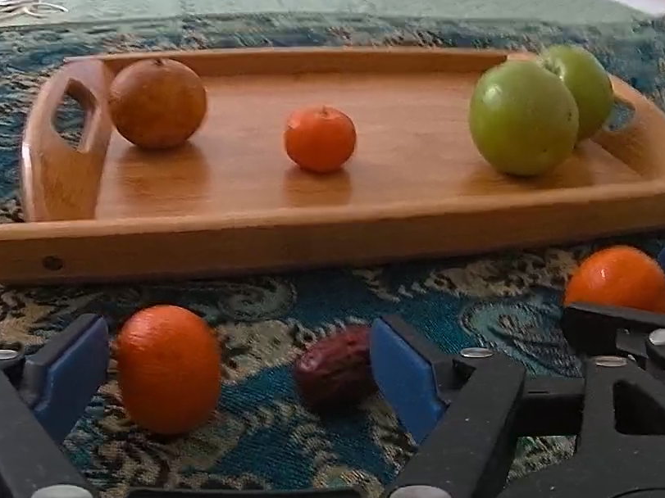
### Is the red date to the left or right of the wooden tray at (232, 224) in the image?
right

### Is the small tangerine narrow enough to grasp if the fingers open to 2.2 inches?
yes

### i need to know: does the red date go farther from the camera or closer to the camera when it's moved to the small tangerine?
farther

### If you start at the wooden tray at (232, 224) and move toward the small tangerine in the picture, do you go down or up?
up

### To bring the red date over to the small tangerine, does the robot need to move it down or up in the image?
up

